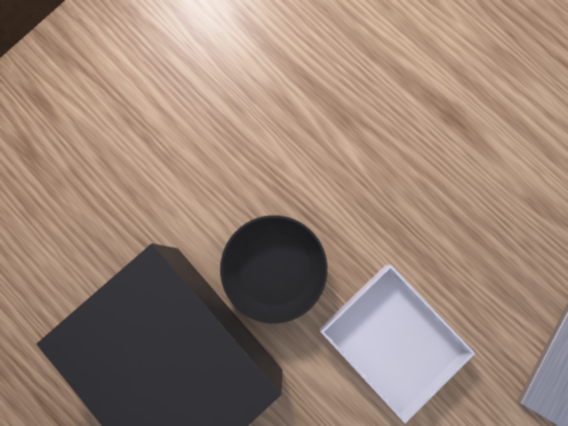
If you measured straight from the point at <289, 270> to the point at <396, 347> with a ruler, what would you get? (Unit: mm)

131

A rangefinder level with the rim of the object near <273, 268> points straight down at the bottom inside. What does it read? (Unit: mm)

26

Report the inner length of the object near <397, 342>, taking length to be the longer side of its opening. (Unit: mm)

111

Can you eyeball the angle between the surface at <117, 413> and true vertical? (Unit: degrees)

90

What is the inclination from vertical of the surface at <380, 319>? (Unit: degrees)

90

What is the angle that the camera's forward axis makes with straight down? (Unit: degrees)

7

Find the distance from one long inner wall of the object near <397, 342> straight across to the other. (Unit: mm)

90

